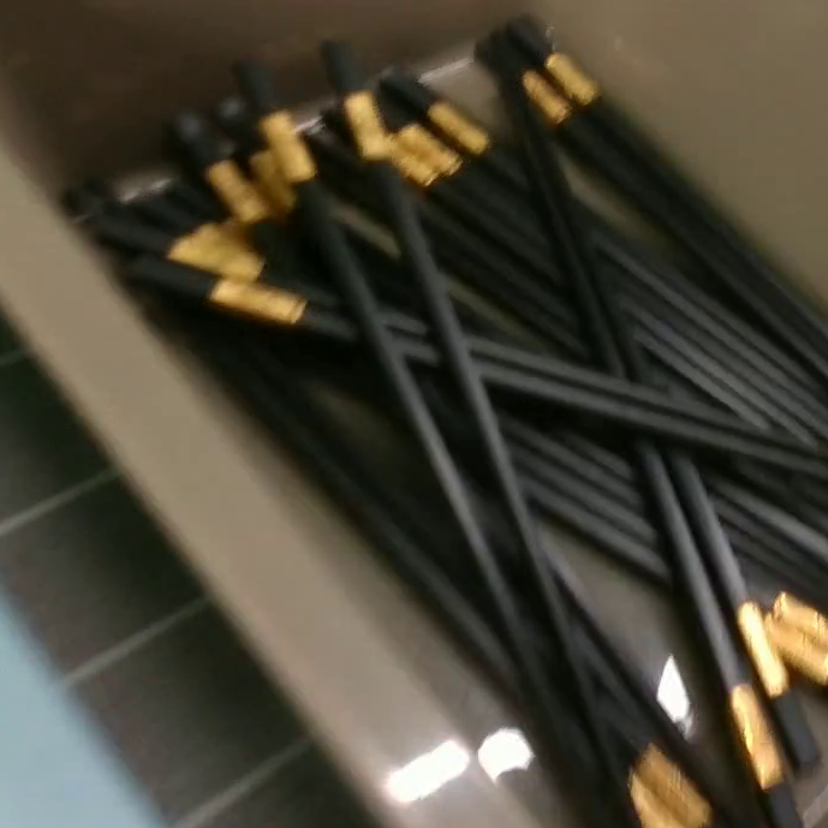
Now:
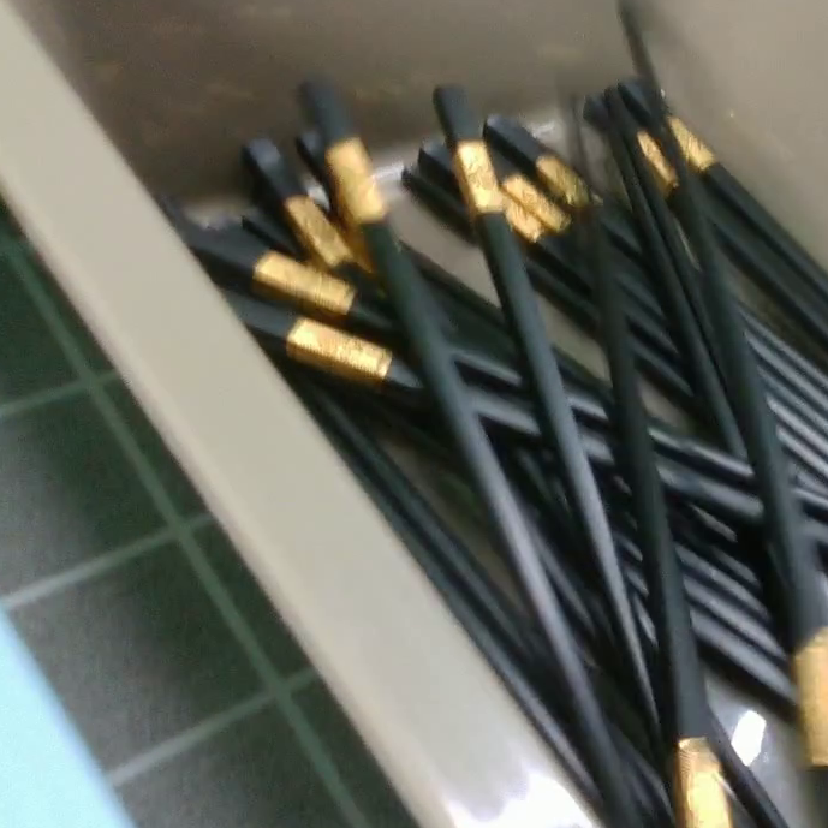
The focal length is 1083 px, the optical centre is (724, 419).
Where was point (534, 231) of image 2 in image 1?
[427, 175]
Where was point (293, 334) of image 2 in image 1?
[212, 293]
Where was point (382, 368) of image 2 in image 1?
[296, 314]
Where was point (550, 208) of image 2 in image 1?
[443, 152]
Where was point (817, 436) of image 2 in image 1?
[688, 346]
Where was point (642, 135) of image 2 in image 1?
[529, 74]
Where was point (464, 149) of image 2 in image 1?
[352, 101]
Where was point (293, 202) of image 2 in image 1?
[215, 168]
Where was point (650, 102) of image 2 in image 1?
[538, 41]
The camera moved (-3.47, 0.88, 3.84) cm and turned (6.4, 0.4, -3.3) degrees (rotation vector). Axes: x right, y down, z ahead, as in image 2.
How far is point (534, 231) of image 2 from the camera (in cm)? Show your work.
Same point in image 1: (427, 175)
Lens distortion: small
Without the rotation = (427, 175) rotated by (-6.4, -0.4, 3.3) degrees = (436, 283)
Parallax in x = 436 - 534 = -98 px
Pixels from centre = 436 - 724 = -288 px
Depth = (focal length * move right - pixels from centre * move ahead) / parallax = (1083 * (-3.47) - (-288) * 3.84) / (-98) = (-3758.01 - (-1105.92)) / (-98) = -2652.09 / (-98) = 27.1 cm
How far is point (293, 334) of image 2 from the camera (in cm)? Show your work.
Same point in image 1: (212, 293)
Lens distortion: small
Without the rotation = (212, 293) rotated by (-6.4, -0.4, 3.3) degrees = (212, 385)
Parallax in x = 212 - 293 = -81 px
Pixels from centre = 212 - 724 = -512 px
Depth = (focal length * move right - pixels from centre * move ahead) / parallax = (1083 * (-3.47) - (-512) * 3.84) / (-81) = (-3758.01 - (-1966.08)) / (-81) = -1791.93 / (-81) = 22.1 cm
